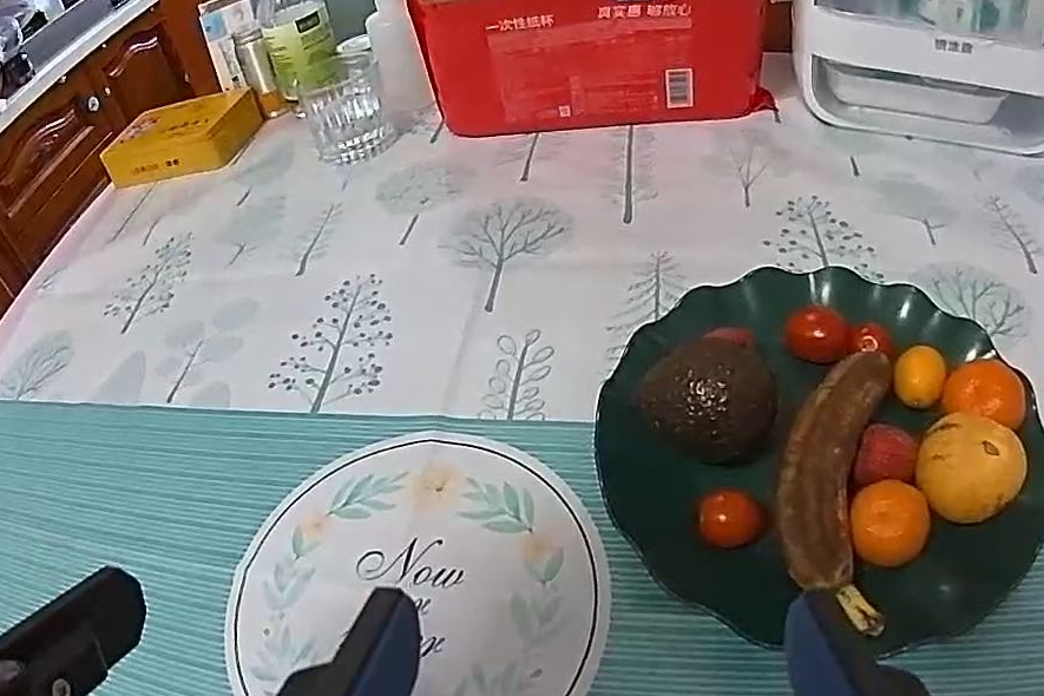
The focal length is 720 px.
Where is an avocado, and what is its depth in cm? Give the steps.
Location: (707, 395)
Endpoints: (647, 371), (771, 424)
Size in the image = √((771 − 647)² + (424 − 371)²) = 135 px
Actual size ≈ 6.5 cm
Distance from the camera = focal length × actual size ÷ size in the image = 720 × 6.5 ÷ 135 = 34.7 cm
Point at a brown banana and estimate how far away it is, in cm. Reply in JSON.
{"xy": [825, 433], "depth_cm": 32.7}
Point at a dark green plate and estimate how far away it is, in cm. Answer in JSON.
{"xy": [963, 577], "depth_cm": 29.3}
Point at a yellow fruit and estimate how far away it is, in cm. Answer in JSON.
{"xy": [969, 471], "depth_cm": 29.8}
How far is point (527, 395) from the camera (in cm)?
41.3
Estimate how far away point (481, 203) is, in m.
0.54
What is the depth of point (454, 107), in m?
0.58
